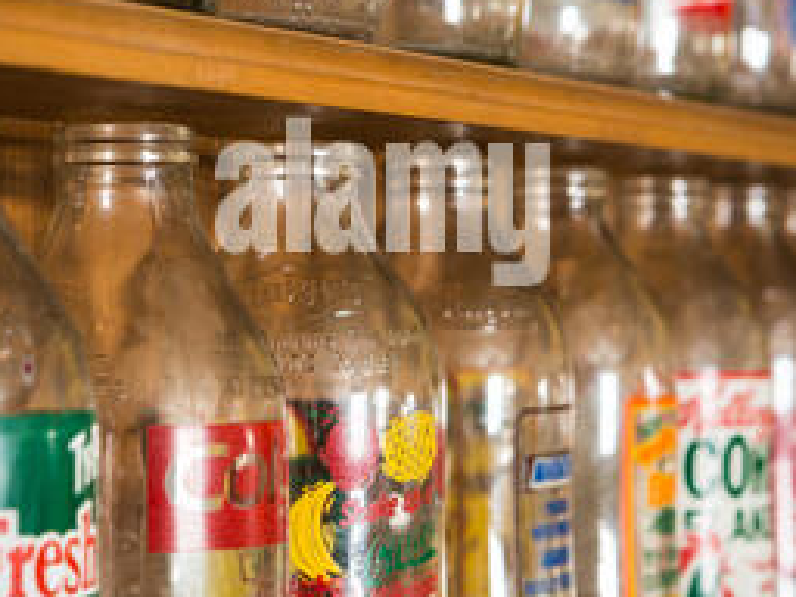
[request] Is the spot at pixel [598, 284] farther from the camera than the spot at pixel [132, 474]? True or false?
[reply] true
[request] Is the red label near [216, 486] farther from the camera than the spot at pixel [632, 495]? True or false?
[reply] false
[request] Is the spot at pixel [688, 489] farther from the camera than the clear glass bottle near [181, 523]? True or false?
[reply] true
